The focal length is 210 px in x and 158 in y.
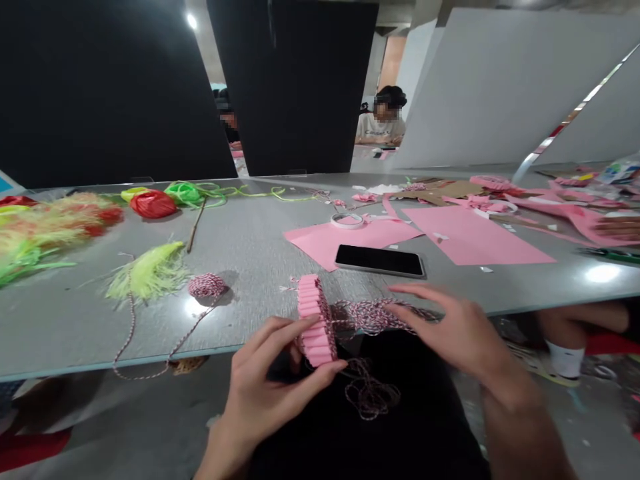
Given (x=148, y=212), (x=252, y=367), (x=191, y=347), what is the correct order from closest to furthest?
(x=252, y=367), (x=191, y=347), (x=148, y=212)

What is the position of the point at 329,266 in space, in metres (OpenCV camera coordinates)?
(0.018, 0.070, 0.422)

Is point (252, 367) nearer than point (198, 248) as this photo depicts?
Yes

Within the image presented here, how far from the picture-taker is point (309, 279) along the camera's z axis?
0.286 m

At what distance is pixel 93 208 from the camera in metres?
0.555

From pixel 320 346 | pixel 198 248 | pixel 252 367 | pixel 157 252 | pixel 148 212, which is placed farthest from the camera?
pixel 148 212

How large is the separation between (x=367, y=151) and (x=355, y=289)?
1545 mm

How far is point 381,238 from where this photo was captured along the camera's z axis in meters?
0.519

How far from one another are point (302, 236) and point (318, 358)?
357mm

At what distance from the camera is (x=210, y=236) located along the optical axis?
520mm

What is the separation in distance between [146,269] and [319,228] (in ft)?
1.270

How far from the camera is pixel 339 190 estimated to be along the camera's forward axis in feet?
2.679

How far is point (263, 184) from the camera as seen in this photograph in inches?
33.87

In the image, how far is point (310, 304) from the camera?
238mm

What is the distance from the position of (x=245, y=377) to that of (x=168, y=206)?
25.16 inches

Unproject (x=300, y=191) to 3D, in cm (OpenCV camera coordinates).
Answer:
(-7.6, -24.6, 79.1)

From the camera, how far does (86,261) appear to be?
17.53 inches

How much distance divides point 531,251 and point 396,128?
2.041 meters

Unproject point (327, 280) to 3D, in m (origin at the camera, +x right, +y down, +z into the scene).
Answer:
(0.012, 0.100, 0.394)

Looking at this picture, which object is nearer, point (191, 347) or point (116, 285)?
point (191, 347)

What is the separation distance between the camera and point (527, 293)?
39.0 cm

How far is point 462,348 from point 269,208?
612 millimetres

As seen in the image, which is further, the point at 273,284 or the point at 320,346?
the point at 273,284
